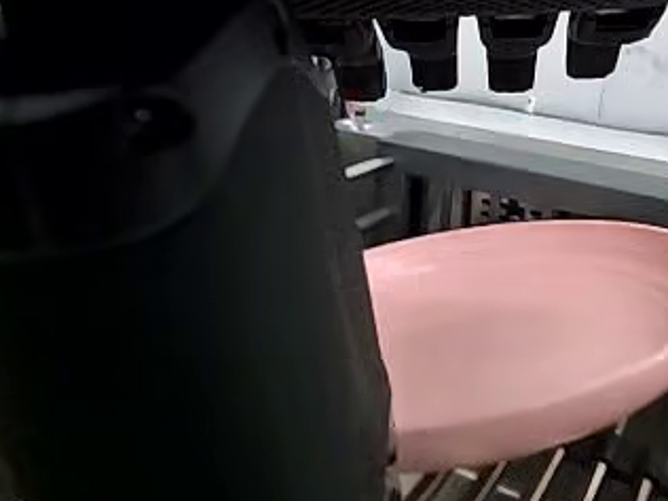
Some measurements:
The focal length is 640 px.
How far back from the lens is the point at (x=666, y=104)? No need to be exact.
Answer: 40 cm
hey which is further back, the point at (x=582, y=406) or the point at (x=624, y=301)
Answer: the point at (x=624, y=301)
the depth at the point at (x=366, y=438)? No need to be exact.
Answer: 7 cm
